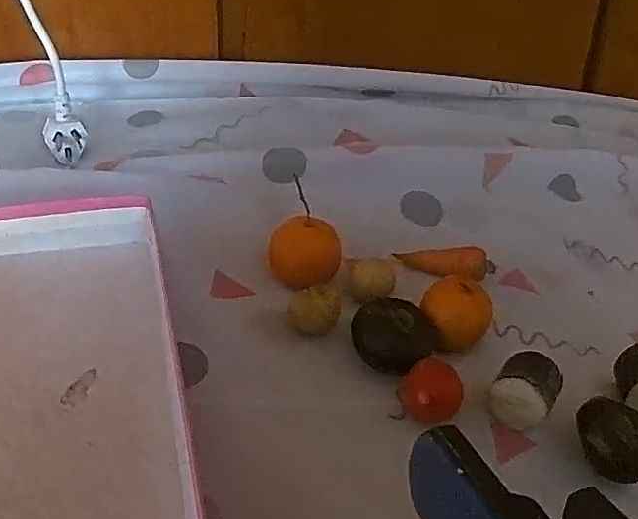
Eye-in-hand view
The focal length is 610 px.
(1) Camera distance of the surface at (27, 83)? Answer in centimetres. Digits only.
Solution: 45.2
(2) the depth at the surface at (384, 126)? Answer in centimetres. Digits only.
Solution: 48.9
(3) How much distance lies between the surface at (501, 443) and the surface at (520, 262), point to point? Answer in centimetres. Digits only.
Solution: 14.9
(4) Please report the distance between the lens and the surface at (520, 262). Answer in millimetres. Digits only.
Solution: 386
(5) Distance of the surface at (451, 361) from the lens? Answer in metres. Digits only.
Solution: 0.307
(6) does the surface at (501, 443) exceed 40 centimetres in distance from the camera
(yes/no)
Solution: no
